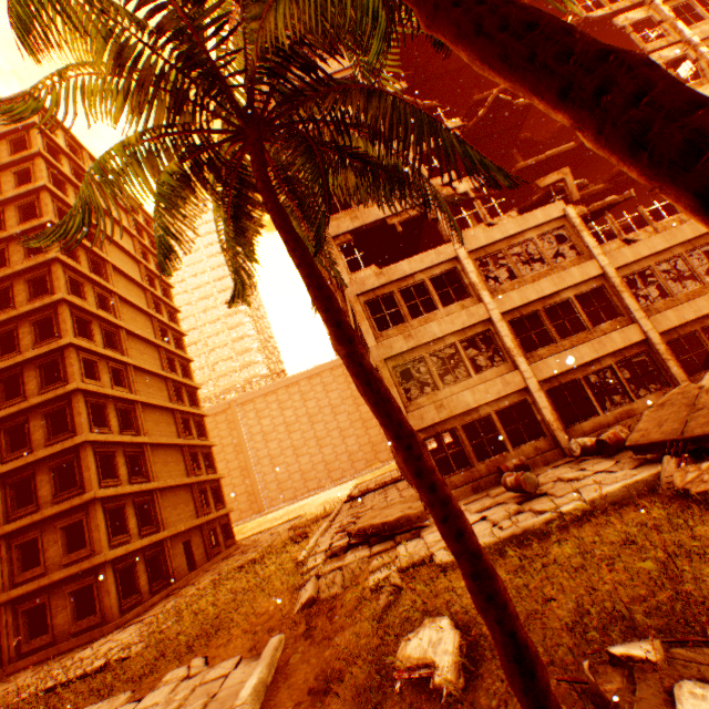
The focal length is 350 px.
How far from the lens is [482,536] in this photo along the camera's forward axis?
7.92m

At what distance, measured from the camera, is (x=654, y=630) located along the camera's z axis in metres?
3.91

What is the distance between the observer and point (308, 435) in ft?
190

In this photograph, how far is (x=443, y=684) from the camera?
4.75 m

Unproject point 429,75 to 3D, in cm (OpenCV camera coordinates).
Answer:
(507, -1889, 2403)

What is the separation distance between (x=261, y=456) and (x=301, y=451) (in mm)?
6558

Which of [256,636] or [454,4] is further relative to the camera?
[256,636]

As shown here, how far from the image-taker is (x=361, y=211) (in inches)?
632

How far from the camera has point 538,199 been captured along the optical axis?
19.2 m

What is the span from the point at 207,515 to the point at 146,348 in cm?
1442

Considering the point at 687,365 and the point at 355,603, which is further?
the point at 687,365

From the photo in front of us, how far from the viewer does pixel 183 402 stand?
32.0m

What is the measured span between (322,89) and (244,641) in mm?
12405

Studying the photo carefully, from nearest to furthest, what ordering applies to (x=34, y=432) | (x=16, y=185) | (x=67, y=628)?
1. (x=67, y=628)
2. (x=34, y=432)
3. (x=16, y=185)

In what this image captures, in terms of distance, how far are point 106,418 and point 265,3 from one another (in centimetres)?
2416

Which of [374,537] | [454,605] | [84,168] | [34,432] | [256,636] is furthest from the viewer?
[84,168]

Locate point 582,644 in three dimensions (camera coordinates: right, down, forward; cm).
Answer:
(276, 352, 430)

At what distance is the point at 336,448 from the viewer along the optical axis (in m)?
57.0

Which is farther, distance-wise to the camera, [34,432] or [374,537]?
[34,432]

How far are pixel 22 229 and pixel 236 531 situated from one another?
35.1 m

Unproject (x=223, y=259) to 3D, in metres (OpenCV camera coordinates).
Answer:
(-29.00, -20.92, 78.31)

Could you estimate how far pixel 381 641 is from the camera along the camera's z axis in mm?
6555

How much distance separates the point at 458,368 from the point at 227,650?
1788 centimetres
